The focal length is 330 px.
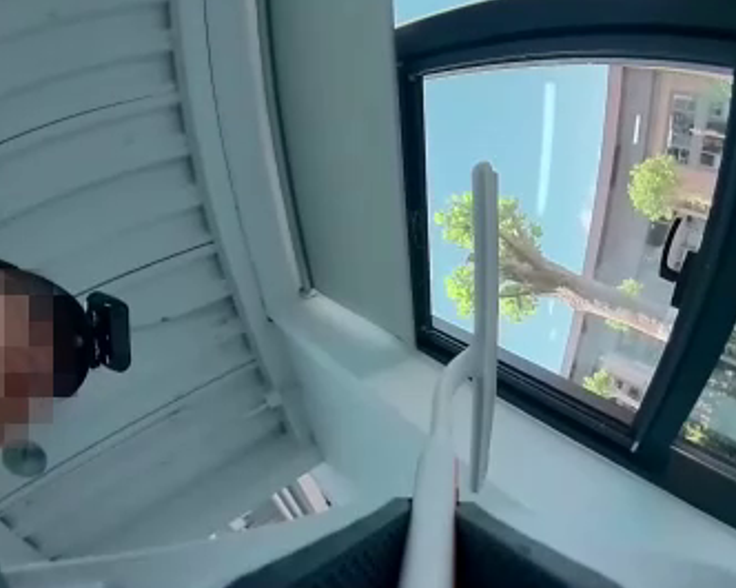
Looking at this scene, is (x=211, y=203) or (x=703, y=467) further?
(x=211, y=203)

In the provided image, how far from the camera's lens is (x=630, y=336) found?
1.894 ft

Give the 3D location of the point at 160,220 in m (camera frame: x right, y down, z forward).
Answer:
(-0.935, -0.340, 1.458)

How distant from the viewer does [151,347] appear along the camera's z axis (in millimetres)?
1570

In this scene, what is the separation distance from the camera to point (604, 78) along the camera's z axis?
480 mm

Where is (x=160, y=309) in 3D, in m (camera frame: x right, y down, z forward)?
(-1.000, 0.054, 1.557)

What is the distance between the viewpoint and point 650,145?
0.45m

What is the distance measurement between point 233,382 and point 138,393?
20.32 inches

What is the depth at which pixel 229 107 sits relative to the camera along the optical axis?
1314 mm

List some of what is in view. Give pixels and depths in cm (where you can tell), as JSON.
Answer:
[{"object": "squeegee", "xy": [433, 531], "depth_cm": 8.5}, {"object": "window glass", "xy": [579, 222]}]

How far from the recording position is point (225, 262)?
1.60m

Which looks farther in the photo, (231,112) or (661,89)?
(231,112)

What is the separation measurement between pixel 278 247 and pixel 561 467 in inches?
54.86

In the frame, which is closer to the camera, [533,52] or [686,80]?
[686,80]

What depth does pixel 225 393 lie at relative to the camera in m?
1.86

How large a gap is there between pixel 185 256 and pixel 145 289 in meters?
0.24

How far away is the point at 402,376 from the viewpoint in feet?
3.28

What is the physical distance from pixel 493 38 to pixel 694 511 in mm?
1075
